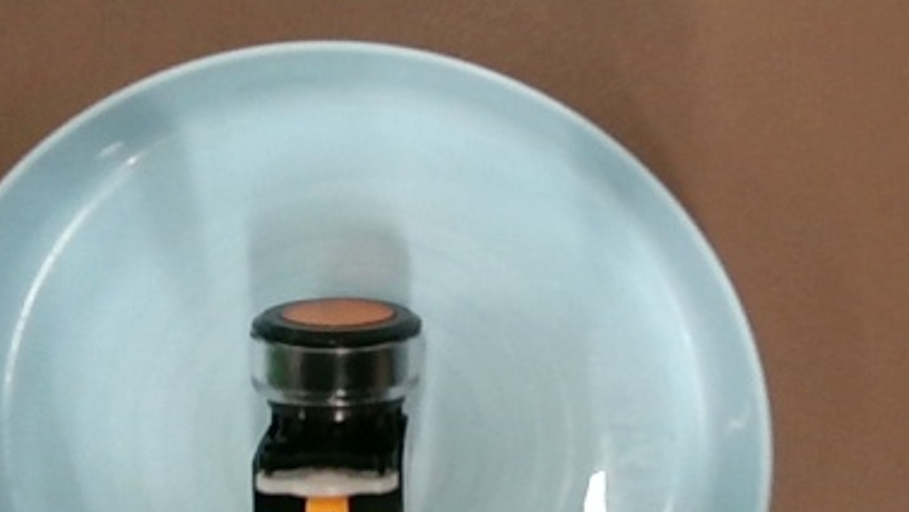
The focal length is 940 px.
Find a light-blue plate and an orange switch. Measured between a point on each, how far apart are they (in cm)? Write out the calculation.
Light-blue plate: at (61, 378), depth ≈ 20.9 cm
Orange switch: at (333, 465), depth ≈ 18.1 cm
Difference in the image plane ≈ 6.8 cm
Depth difference = 20.9 - 18.1 = 2.8 cm
Distance = sqrt(difference in the image plane^2 + depth difference^2) = sqrt(6.8^2 + 2.8^2) = 7.4 cm
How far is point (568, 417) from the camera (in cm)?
21.5
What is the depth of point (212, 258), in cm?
20.8
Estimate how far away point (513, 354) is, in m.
0.21
